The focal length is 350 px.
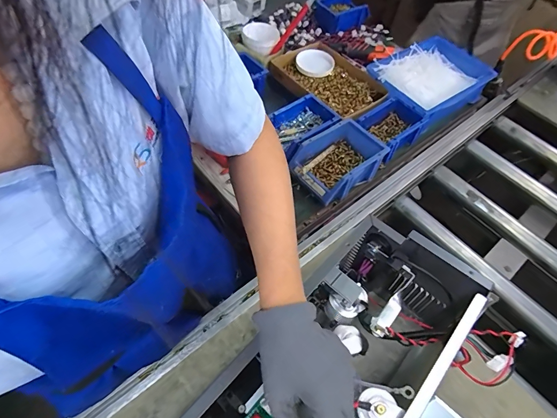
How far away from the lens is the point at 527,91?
1.014 metres

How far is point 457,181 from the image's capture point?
2.736ft

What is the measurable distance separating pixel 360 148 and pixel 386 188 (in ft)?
0.416

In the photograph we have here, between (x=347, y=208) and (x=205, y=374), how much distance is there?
1.405ft

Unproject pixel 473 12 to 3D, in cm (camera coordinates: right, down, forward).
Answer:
(63.3, -63.6, 112.3)

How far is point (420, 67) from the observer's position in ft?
2.968

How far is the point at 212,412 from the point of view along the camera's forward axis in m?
0.393

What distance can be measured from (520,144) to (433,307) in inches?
24.66

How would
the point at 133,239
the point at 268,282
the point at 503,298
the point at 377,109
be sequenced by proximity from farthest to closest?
the point at 377,109 > the point at 503,298 > the point at 268,282 > the point at 133,239

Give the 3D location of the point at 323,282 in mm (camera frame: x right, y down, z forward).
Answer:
(62, 100, 473)

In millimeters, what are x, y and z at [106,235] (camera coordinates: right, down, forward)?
(-124, 19, 251)

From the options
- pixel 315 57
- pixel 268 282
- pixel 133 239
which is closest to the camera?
pixel 133 239

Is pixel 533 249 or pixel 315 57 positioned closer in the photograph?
pixel 533 249

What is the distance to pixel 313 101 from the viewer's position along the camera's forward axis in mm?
799

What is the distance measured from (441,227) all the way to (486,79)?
456 mm

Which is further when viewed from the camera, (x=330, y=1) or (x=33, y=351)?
(x=330, y=1)

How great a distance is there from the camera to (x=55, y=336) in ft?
0.858

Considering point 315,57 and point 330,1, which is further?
point 330,1

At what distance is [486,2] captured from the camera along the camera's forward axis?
111.8 centimetres

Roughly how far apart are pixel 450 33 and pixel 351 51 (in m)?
0.455

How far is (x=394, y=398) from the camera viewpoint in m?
0.393

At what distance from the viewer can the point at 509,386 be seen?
1.905 feet

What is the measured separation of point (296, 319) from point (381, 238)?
0.784 ft
